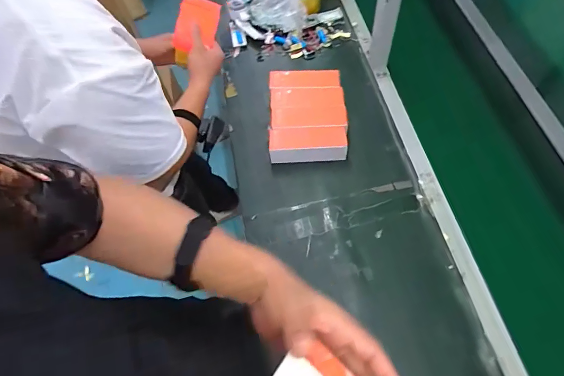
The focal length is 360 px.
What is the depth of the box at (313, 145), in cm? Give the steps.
Edges: (268, 146), (348, 143)
Real span ≈ 18.7 cm
Span in the image = √((348 - 268)² + (146 - 143)²) = 80 px
Depth = focal length × real span / span in the image = 360 × 18.7 / 80 = 84.2 cm
